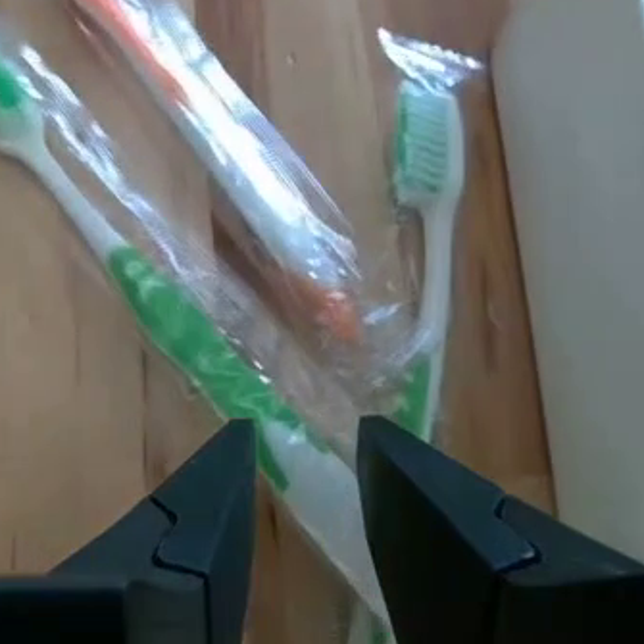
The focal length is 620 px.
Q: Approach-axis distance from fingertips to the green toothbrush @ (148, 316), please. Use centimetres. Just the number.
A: 3.3
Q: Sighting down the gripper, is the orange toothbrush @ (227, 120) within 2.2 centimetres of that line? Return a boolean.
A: False
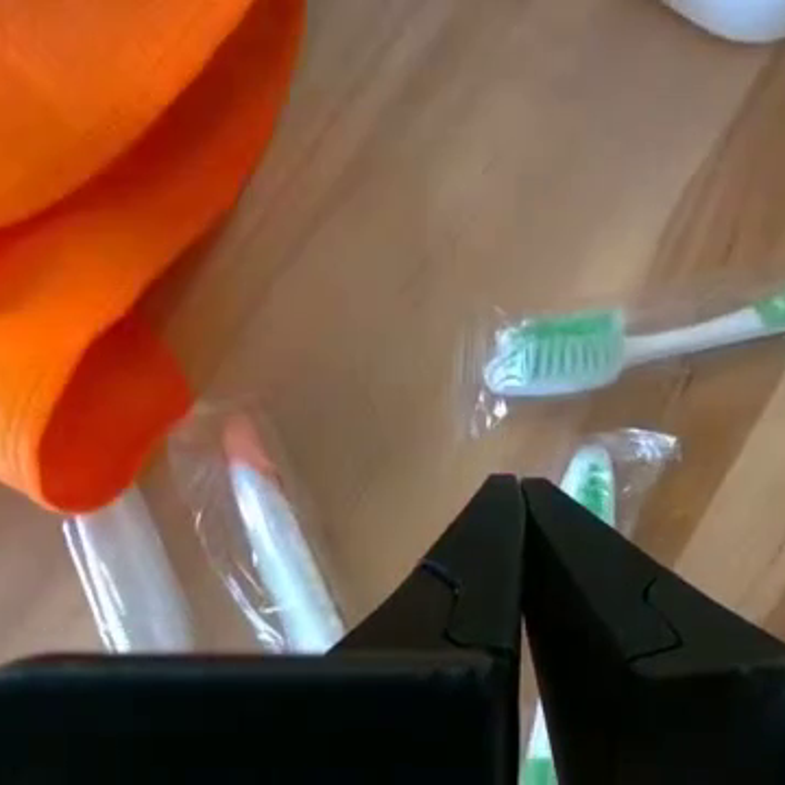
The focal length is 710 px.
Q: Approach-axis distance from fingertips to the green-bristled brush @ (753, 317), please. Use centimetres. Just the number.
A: 5.9
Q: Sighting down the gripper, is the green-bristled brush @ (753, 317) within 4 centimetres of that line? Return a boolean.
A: False
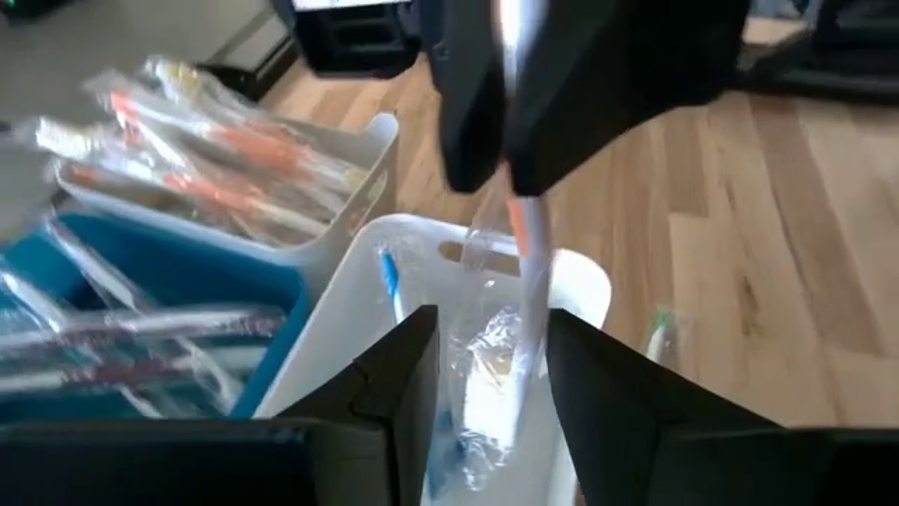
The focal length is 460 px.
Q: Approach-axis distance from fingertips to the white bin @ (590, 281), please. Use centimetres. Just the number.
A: 12.5
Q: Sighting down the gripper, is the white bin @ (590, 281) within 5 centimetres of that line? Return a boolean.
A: False
